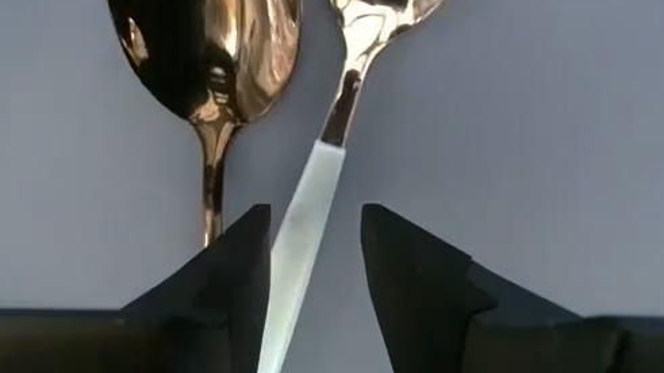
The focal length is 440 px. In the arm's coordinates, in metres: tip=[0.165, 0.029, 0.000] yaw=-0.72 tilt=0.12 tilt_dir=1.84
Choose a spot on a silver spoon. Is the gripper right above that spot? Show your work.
Silver spoon: at (380, 7)
Where the gripper would land: (314, 217)
Error right in the picture ≈ 0.013 m
Error up in the picture ≈ 0.051 m
Picture right, in the arm's axes = (cos(yaw), sin(yaw)) = (cos(-0.72), sin(-0.72)) = (0.752, -0.659)
Picture up, in the arm's axes = (-sin(yaw), cos(yaw)) = (0.659, 0.752)
Move = error right × picture right + error up × picture up = 0.013 × (0.752, -0.659) + 0.051 × (0.659, 0.752) = (0.043, 0.030) m
New position = tip + move = (0.165, 0.029) + (0.043, 0.030) = (0.208, 0.059) m
Length of the move = √(0.043² + 0.030²) = 0.052 m
Lined up (within 0.02 m)? 0.052 ≥ 0.02, so no
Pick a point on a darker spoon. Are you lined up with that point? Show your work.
Darker spoon: at (199, 12)
Where the gripper would land: (314, 217)
Error right in the picture ≈ -0.024 m
Error up in the picture ≈ 0.050 m
Picture right, in the arm's axes = (cos(yaw), sin(yaw)) = (cos(-0.72), sin(-0.72)) = (0.752, -0.659)
Picture up, in the arm's axes = (-sin(yaw), cos(yaw)) = (0.659, 0.752)
Move = error right × picture right + error up × picture up = -0.024 × (0.752, -0.659) + 0.050 × (0.659, 0.752) = (0.015, 0.053) m
New position = tip + move = (0.165, 0.029) + (0.015, 0.053) = (0.180, 0.082) m
Length of the move = √(0.015² + 0.053²) = 0.055 m
Lined up (within 0.02 m)? 0.055 ≥ 0.02, so no
